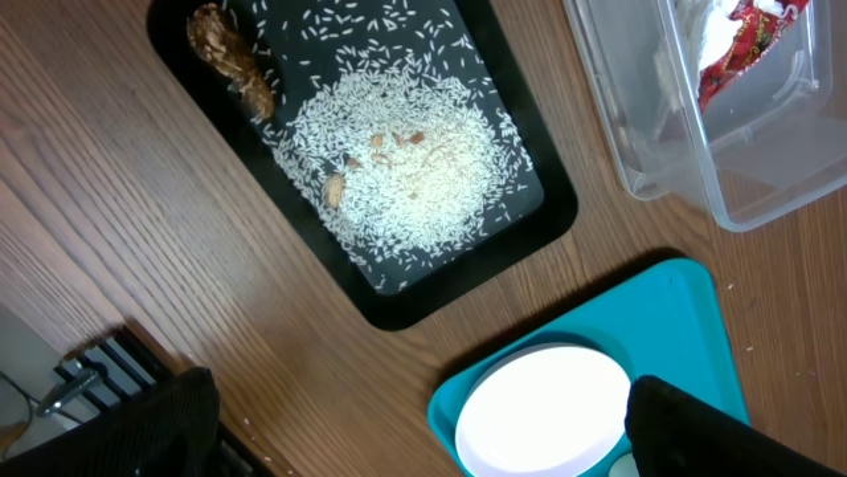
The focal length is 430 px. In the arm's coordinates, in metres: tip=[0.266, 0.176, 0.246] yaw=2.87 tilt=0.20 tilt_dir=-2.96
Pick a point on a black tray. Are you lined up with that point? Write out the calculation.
Black tray: at (392, 312)
Going straight down, the gripper lands at: (365, 165)
Error right in the picture ≈ 0.018 m
Error up in the picture ≈ -0.127 m
Picture right, in the arm's axes = (cos(yaw), sin(yaw)) = (cos(2.87), sin(2.87)) = (-0.963, 0.268)
Picture up, in the arm's axes = (-sin(yaw), cos(yaw)) = (-0.268, -0.963)
Move = error right × picture right + error up × picture up = 0.018 × (-0.963, 0.268) + (-0.127) × (-0.268, -0.963) = (0.017, 0.127) m
New position = tip + move = (0.266, 0.176) + (0.017, 0.127) = (0.283, 0.303) m
Length of the move = √(0.017² + 0.127²) = 0.128 m
Lined up (within 0.02 m)? 0.128 ≥ 0.02, so no
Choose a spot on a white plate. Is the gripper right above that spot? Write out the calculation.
White plate: at (543, 416)
Going straight down, the gripper lands at: (365, 165)
Error right in the picture ≈ 0.176 m
Error up in the picture ≈ -0.269 m
Picture right, in the arm's axes = (cos(yaw), sin(yaw)) = (cos(2.87), sin(2.87)) = (-0.963, 0.268)
Picture up, in the arm's axes = (-sin(yaw), cos(yaw)) = (-0.268, -0.963)
Move = error right × picture right + error up × picture up = 0.176 × (-0.963, 0.268) + (-0.269) × (-0.268, -0.963) = (-0.097, 0.306) m
New position = tip + move = (0.266, 0.176) + (-0.097, 0.306) = (0.169, 0.482) m
Length of the move = √((-0.097)² + 0.306²) = 0.321 m
Lined up (within 0.02 m)? 0.321 ≥ 0.02, so no
